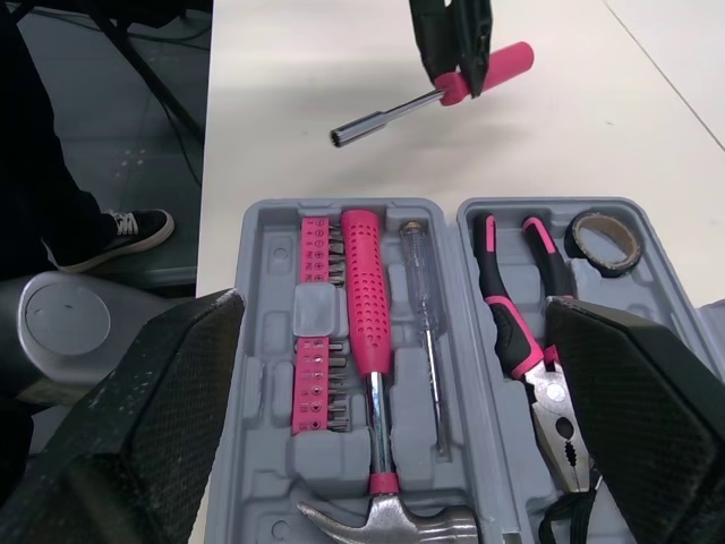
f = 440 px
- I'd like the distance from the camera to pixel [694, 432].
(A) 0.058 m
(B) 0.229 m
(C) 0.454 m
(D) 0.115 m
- (A) 0.058 m
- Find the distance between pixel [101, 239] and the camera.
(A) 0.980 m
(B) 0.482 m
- (A) 0.980 m
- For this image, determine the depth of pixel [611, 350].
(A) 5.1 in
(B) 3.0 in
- (B) 3.0 in
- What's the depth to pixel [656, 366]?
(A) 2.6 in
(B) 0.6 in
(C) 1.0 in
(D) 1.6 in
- (A) 2.6 in
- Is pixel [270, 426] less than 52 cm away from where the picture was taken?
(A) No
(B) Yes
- (B) Yes
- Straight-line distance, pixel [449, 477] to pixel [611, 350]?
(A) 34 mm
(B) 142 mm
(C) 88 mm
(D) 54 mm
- (B) 142 mm
